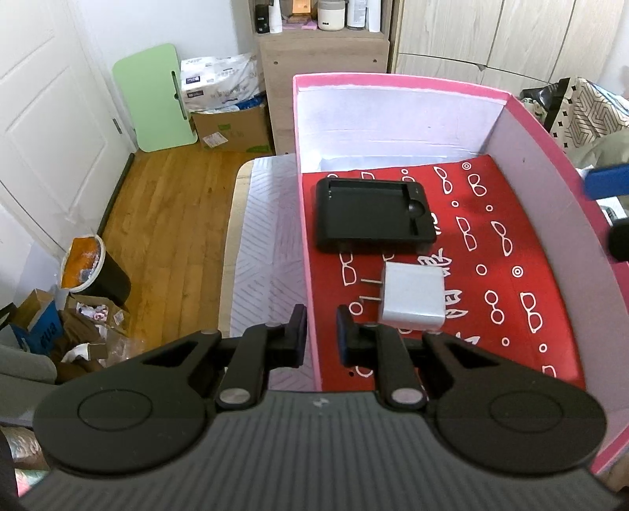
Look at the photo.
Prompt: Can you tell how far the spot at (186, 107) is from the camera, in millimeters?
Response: 1101 mm.

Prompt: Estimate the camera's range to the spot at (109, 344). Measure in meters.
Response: 0.699 m.

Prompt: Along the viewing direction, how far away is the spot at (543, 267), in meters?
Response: 0.188 m.

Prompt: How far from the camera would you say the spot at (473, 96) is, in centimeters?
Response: 20.7 cm.

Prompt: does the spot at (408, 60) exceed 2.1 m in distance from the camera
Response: No.

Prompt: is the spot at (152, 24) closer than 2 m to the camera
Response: Yes.

